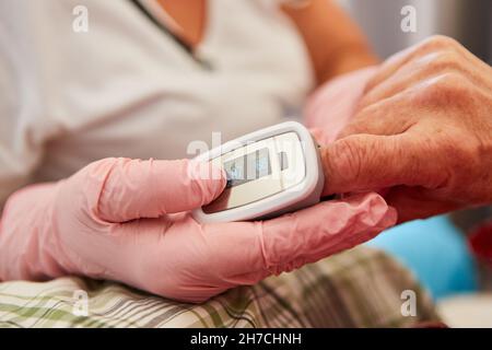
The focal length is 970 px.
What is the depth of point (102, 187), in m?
0.406
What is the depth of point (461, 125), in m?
0.416
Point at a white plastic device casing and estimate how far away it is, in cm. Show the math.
Location: (282, 197)
Endpoints: (194, 217), (318, 154)
Apparent span = sqrt((318 - 194)^2 + (217 - 154)^2) = 139 px
Physical span ≈ 5.7 cm
Distance = focal length * physical span / apparent span = 970 * 5.7 / 139 = 39.8 cm
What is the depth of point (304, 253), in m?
0.406
